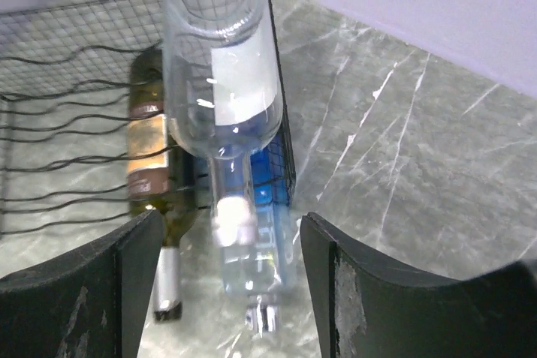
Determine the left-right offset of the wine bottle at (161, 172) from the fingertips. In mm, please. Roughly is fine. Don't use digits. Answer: Seventy-six millimetres to the left.
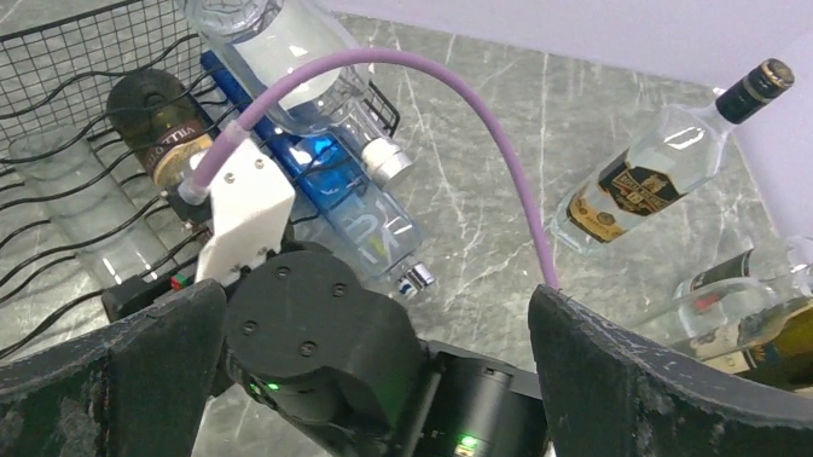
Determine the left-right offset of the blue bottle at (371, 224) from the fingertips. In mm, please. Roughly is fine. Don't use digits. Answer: Nineteen millimetres to the left.
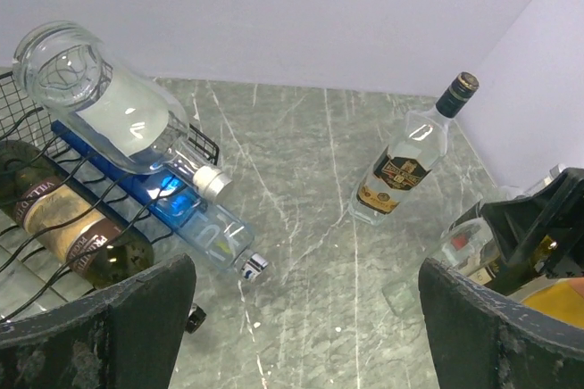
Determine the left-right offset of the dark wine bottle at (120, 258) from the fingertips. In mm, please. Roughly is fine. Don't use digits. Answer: Two hundred six millimetres to the left.
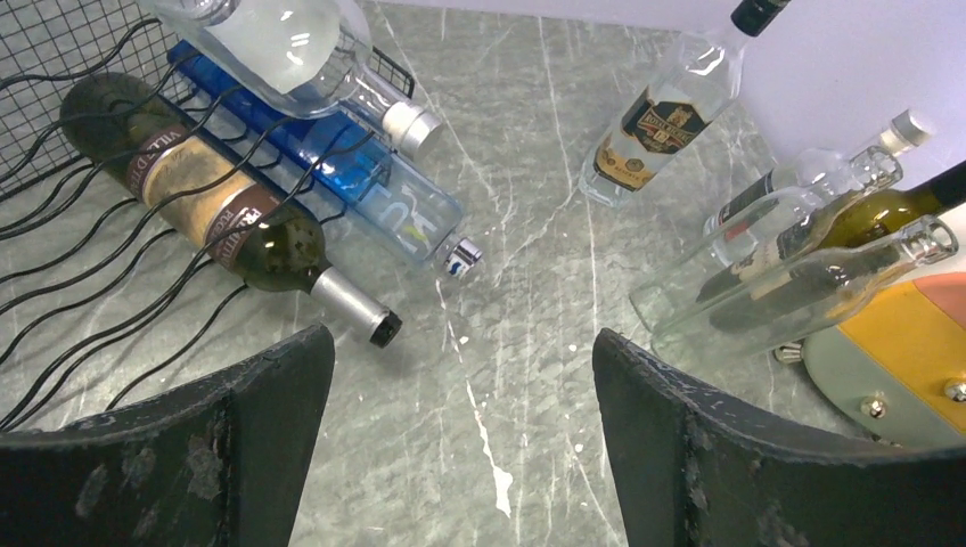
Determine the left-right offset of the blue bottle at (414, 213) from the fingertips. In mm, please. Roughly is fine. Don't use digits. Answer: Fifty-two millimetres to the left.
